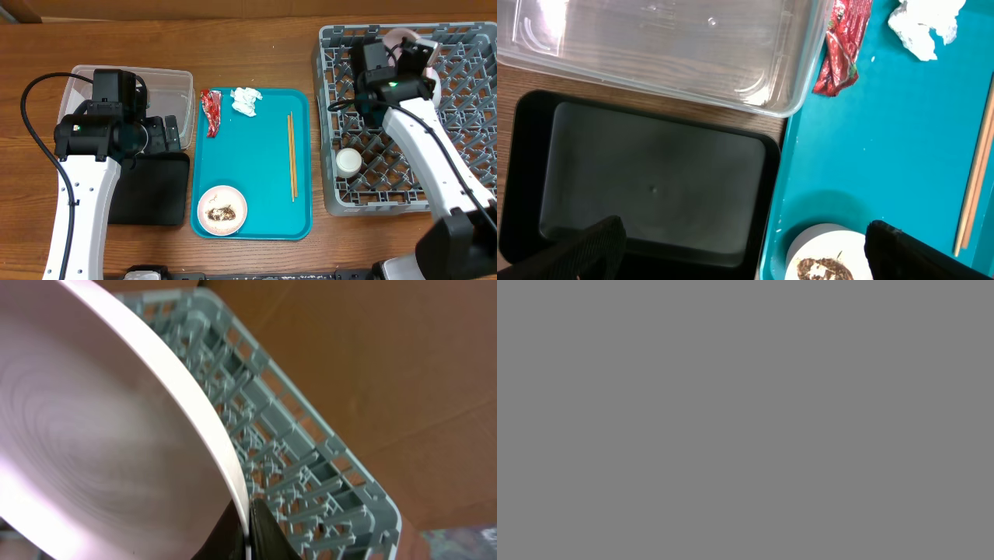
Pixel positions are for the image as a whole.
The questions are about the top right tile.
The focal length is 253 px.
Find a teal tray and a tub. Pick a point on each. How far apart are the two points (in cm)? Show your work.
Teal tray: at (885, 140), depth ≈ 31.2 cm
Tub: at (668, 53), depth ≈ 28.8 cm
Gap across the image ≈ 28.0 cm
Depth gap = 31.2 − 28.8 = 2.4 cm
Straight-line distance = √(gap across the image² + depth gap²) = √(28.0² + 2.4²) = 28.1 cm
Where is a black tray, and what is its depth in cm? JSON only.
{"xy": [652, 179], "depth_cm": 30.4}
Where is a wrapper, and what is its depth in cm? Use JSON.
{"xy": [838, 47], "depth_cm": 27.9}
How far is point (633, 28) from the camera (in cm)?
28.2
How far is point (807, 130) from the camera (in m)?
0.30
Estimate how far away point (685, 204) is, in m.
0.31
